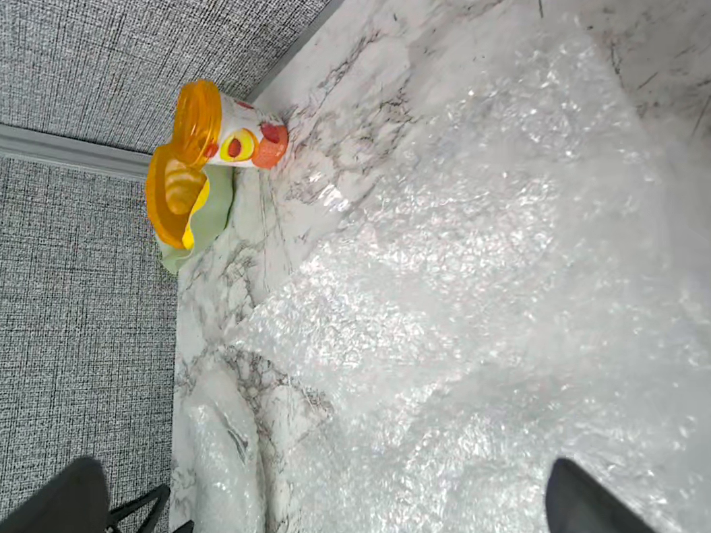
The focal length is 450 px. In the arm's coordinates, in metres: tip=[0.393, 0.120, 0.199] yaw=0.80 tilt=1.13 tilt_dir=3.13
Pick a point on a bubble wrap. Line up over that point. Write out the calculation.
Bubble wrap: pixel (560, 292)
Spot straight below the gripper: (684, 425)
Offset right in the picture ≈ -0.048 m
Offset up in the picture ≈ 0.059 m
Picture right, in the arm's axes = (cos(yaw), sin(yaw)) = (cos(0.80), sin(0.80)) = (0.697, 0.717)
Picture up, in the arm's axes = (-sin(yaw), cos(yaw)) = (-0.717, 0.697)
Move = offset right × picture right + offset up × picture up = -0.048 × (0.697, 0.717) + 0.059 × (-0.717, 0.697) = (-0.076, 0.007) m
Target = tip + move = (0.393, 0.120) + (-0.076, 0.007) = (0.317, 0.127) m
Distance to move = √((-0.076)² + 0.007²) = 0.076 m
Lined up already (within 0.02 m)? 0.076 ≥ 0.02, so no
